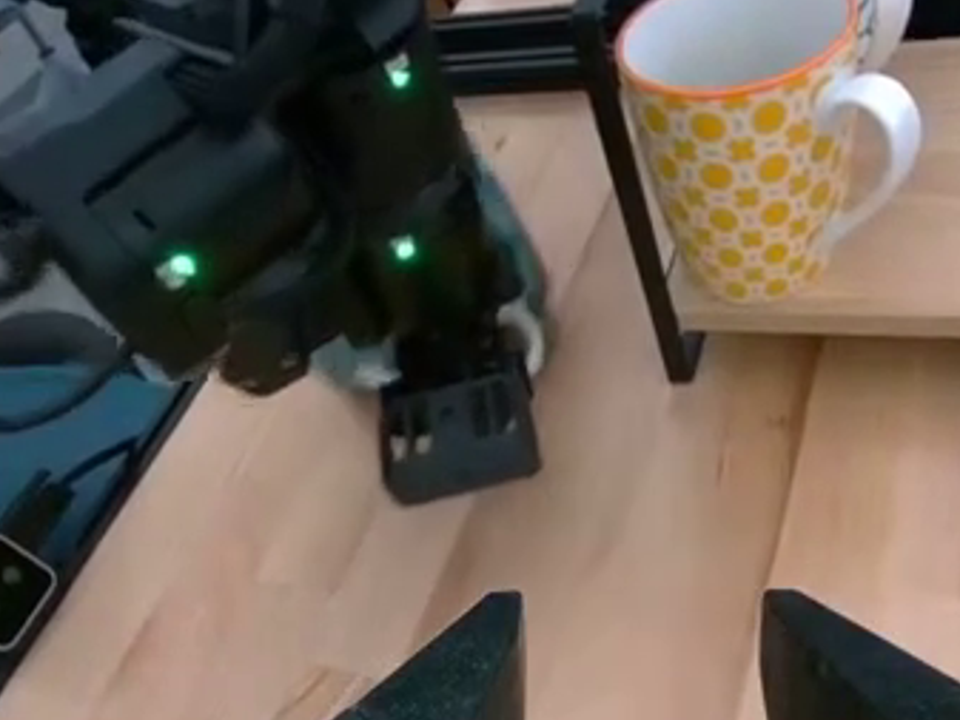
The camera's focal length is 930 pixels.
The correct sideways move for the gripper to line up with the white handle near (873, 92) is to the right.
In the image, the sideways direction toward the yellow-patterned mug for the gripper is right.
